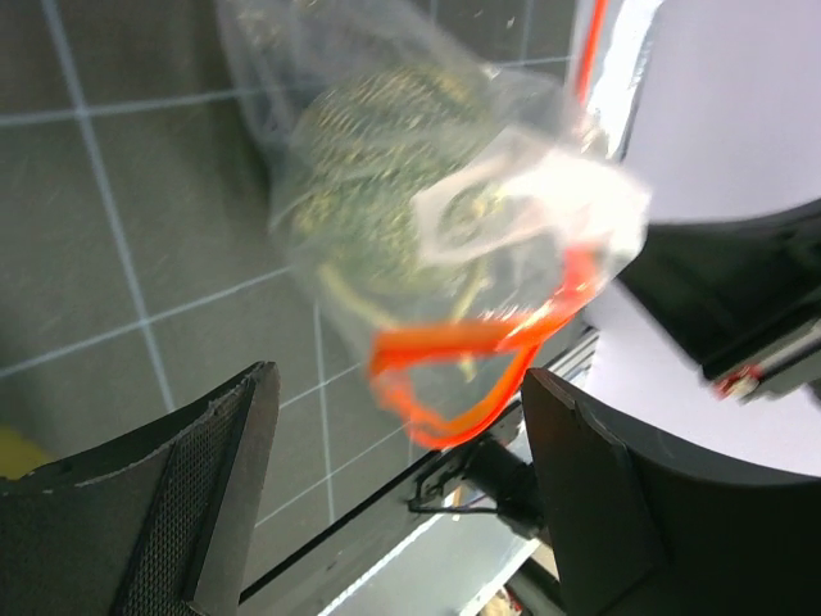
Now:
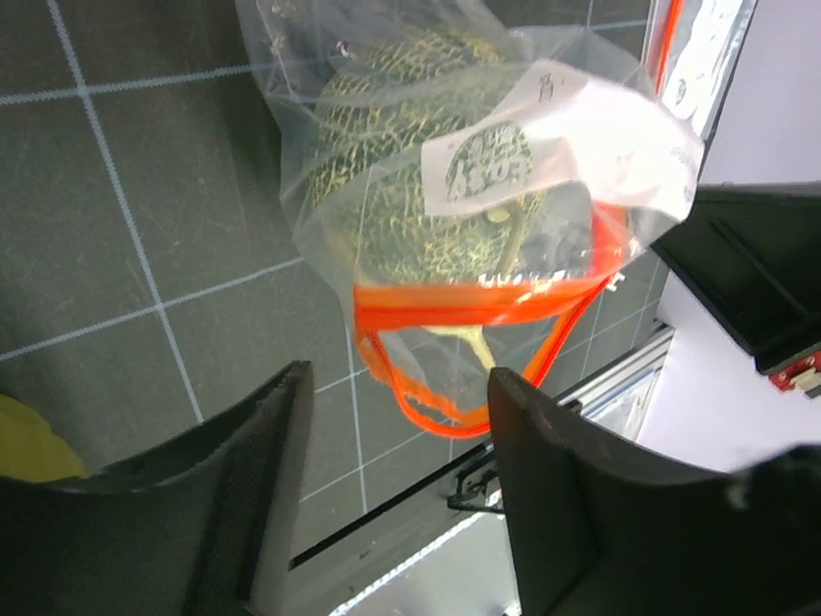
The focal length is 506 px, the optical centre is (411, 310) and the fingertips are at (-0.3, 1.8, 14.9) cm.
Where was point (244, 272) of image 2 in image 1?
[225, 286]
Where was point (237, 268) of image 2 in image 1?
[219, 282]
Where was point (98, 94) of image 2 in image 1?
[96, 115]
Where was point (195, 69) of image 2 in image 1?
[185, 93]
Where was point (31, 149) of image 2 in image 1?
[28, 169]
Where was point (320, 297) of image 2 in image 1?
[294, 308]
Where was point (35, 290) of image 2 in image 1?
[23, 309]
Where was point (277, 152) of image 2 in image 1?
[266, 177]
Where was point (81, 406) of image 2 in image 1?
[63, 426]
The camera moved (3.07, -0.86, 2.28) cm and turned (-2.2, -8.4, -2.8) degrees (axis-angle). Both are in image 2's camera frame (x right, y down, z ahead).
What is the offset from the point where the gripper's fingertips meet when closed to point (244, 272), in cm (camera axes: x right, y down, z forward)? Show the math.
In image 1: (225, 286)
Lens distortion: small
With the camera's turn undone = (225, 286) rotated by (2.2, 8.4, 2.8) degrees = (307, 261)
Shift in x = 307 - 244 = 63 px
Pixels from centre = 307 - 411 = -104 px
Depth = (focal length * move right - pixels from centre * move ahead) / shift = (506 * 3.07 - (-104) * 2.28) / 63 = (1553.42 - (-237.12)) / 63 = 1790.54 / 63 = 28.4 cm
Right of the camera = (x - centre x) * depth / focal length = (244 - 411) * 28.4 / 506 = -9.4 cm
Down from the camera = (y - centre y) * depth / focal length = (272 - 310) * 28.4 / 506 = -2.1 cm
From the fingertips = (right, down, depth) - fingertips = (-9.4, -2.1, 28.4) - (-0.3, 1.8, 14.9) = (-9.1, -3.9, 13.5) cm
If I closed now, would that point be between the fingertips? no
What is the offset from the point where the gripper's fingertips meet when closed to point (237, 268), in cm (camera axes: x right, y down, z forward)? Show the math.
In image 1: (219, 282)
Lens distortion: small
With the camera's turn undone = (219, 282) rotated by (2.2, 8.4, 2.8) degrees = (301, 257)
Shift in x = 301 - 237 = 64 px
Pixels from centre = 301 - 411 = -110 px
Depth = (focal length * move right - pixels from centre * move ahead) / shift = (506 * 3.07 - (-110) * 2.28) / 64 = (1553.42 - (-250.8)) / 64 = 1804.22 / 64 = 28.2 cm
Right of the camera = (x - centre x) * depth / focal length = (237 - 411) * 28.2 / 506 = -9.7 cm
Down from the camera = (y - centre y) * depth / focal length = (268 - 310) * 28.2 / 506 = -2.3 cm
From the fingertips = (right, down, depth) - fingertips = (-9.7, -2.3, 28.2) - (-0.3, 1.8, 14.9) = (-9.4, -4.1, 13.3) cm
If I closed now, would that point be between the fingertips? no
